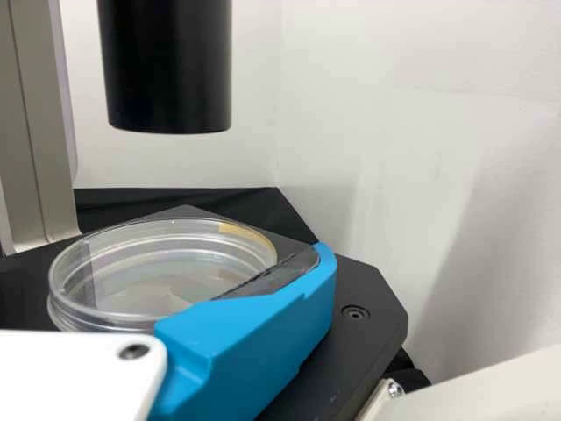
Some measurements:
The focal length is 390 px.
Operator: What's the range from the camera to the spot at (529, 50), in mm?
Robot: 281 mm
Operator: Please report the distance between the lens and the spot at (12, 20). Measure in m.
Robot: 0.192 m
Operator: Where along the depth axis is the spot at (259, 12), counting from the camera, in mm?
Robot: 692 mm
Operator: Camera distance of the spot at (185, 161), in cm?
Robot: 75.4 cm
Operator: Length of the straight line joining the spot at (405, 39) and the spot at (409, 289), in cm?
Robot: 26.5 cm
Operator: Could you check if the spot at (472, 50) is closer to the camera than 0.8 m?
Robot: Yes
